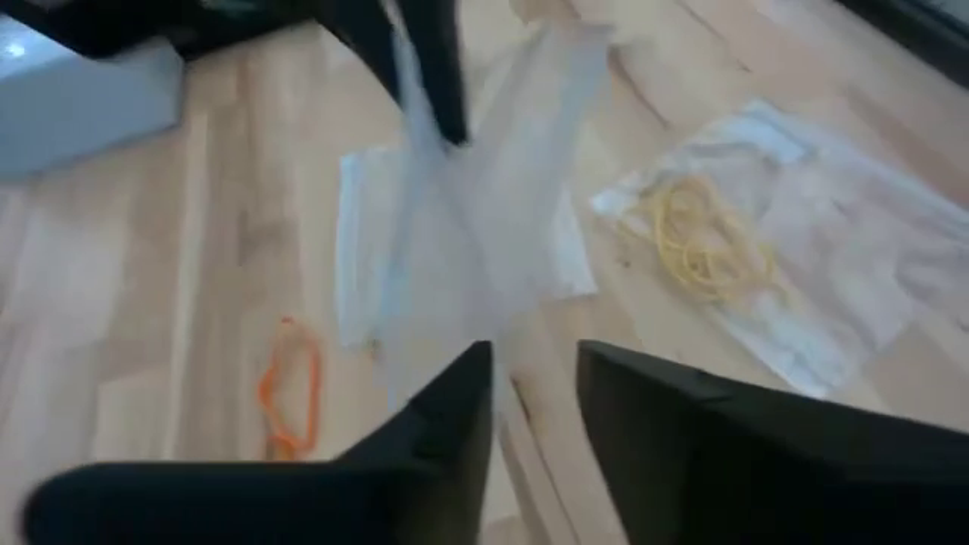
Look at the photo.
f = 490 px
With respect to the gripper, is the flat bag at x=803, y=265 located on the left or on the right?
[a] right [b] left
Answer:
a
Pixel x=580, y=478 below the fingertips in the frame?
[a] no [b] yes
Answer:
b
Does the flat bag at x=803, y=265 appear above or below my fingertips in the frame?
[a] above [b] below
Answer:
a
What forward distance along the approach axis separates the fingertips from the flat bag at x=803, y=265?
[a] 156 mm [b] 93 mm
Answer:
a
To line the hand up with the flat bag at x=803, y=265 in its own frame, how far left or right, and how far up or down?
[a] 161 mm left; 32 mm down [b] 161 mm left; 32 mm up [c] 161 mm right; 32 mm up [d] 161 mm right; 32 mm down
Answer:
d
